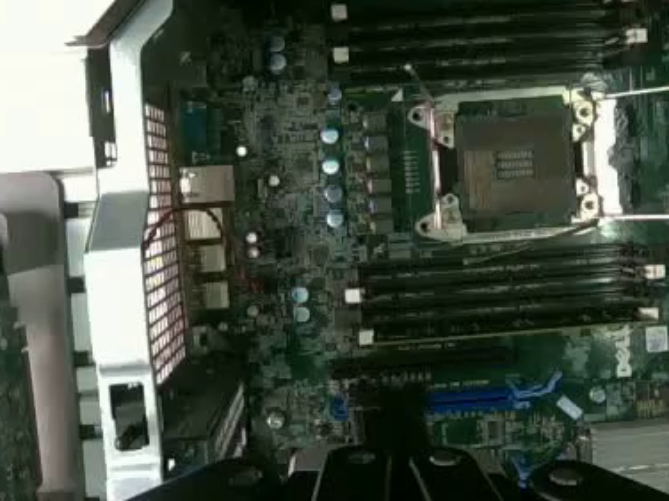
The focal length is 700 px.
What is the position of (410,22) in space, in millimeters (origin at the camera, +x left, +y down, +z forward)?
(-37, -112, 336)

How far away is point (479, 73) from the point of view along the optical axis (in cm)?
34.3

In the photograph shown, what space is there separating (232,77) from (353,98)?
0.06m

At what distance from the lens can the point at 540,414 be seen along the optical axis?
36.0 centimetres

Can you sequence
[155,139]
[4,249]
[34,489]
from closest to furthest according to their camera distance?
[155,139]
[4,249]
[34,489]

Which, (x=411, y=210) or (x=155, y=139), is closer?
(x=155, y=139)

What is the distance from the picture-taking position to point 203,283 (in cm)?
33.8

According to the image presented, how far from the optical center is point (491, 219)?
34.9 centimetres

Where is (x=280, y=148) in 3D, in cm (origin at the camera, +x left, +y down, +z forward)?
(2.7, -5.1, 34.7)

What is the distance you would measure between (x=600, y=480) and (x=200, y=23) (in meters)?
0.23

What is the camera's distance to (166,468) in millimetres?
216

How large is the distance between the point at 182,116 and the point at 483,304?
174mm

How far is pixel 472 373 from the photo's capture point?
1.173 feet

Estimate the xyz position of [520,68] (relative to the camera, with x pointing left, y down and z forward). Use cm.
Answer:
(-9.3, -9.1, 34.2)

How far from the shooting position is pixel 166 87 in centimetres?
30.7

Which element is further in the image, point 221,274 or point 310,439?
point 310,439

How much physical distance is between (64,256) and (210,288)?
0.09 m

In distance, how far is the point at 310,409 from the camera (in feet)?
1.18

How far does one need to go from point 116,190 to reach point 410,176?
0.17 metres

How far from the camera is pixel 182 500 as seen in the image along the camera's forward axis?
3.84 inches

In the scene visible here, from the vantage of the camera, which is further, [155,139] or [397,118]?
[397,118]

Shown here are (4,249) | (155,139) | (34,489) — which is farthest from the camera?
(34,489)

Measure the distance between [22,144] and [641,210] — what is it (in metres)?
0.32
